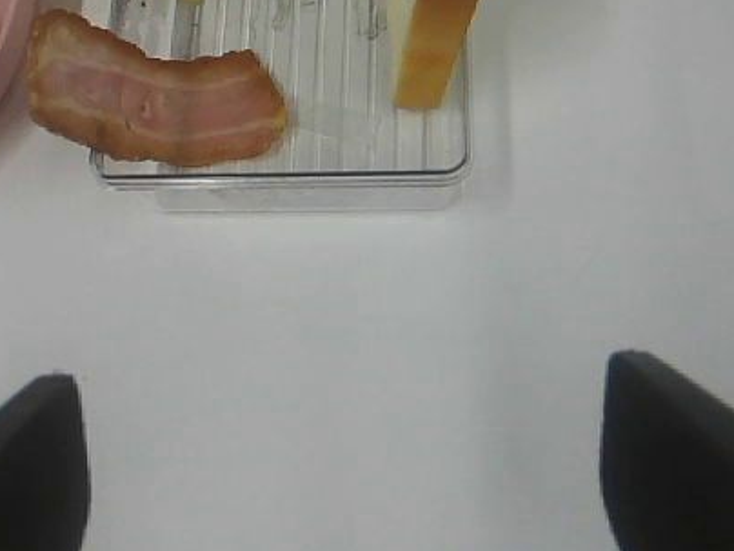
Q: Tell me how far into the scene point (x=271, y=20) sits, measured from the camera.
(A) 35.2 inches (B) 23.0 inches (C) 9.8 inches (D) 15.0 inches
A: (D)
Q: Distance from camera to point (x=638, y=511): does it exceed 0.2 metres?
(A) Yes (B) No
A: (B)
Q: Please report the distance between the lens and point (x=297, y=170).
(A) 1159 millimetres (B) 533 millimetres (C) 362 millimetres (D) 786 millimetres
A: (C)
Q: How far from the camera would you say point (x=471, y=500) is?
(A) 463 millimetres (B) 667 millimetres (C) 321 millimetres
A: (C)
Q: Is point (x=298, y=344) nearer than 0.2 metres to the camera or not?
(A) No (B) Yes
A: (A)
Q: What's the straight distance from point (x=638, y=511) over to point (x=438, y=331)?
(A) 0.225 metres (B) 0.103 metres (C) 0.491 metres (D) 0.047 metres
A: (A)
